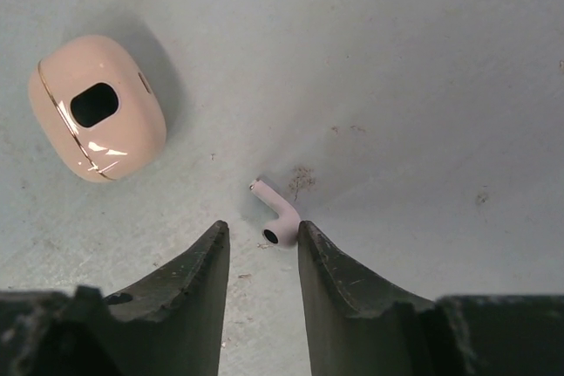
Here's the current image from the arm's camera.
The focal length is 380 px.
(1) I need to line up with the white earbud. How far sideways? In cm, please. Reply in plain English.
Solution: 0.8 cm to the right to line up with the white earbud.
(2) Is the beige case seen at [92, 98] located on the left relative to the gripper in this image? Return a boolean.
Solution: True
